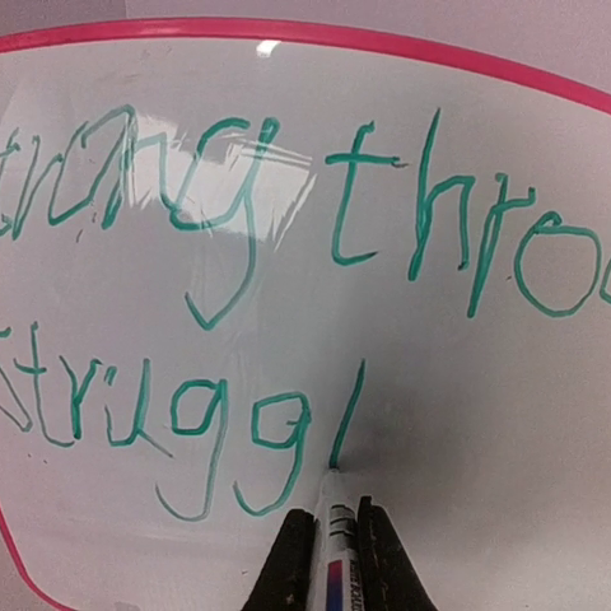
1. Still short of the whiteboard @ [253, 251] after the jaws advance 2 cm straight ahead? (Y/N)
Y
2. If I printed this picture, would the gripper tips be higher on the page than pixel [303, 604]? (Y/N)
Y.
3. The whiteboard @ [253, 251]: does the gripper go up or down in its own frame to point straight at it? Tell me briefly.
Move up.
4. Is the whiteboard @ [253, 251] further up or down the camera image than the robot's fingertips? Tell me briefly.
The whiteboard @ [253, 251] is further up in the camera image.
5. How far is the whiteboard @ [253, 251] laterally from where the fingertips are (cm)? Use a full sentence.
In the left-right direction, the whiteboard @ [253, 251] is displaced from the claw by 2.4 cm left.
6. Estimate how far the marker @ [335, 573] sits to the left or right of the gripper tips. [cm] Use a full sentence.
Lining my fingers up with the marker @ [335, 573] takes a sideways move of 0.2 cm left.
